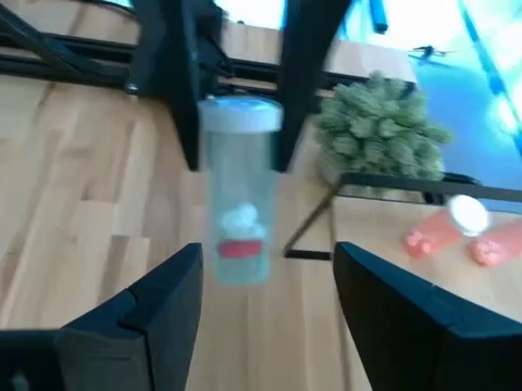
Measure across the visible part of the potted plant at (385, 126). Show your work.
Real size ≈ 12.9 cm
Edges: (316, 128), (436, 125)
Size in pixels = √((436 - 316)² + (128 - 125)²) = 120 px
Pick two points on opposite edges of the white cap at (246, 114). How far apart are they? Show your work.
Real size ≈ 2.6 cm
Edges: (199, 114), (281, 114)
Size in pixels = 281 - 199 = 82 px
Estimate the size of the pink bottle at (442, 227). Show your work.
Real size ≈ 6.6 cm
Edges: (404, 247), (483, 207)
Size in pixels = √((483 - 404)² + (247 - 207)²) = 89 px
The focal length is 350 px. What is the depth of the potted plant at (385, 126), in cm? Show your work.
Depth = focal length × real size / size in pixels = 350 × 12.9 / 120 = 37.6 cm
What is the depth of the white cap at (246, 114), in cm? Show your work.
Depth = focal length × real size / size in pixels = 350 × 2.6 / 82 = 11.1 cm
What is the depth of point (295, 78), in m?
0.118
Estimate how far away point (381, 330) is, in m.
0.078
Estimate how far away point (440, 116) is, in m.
1.853
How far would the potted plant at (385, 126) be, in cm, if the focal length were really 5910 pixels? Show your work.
Depth = focal length × real size / size in pixels = 5910 × 12.9 / 120 = 635.3 cm
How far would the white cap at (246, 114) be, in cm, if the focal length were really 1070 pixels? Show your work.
Depth = focal length × real size / size in pixels = 1070 × 2.6 / 82 = 33.9 cm
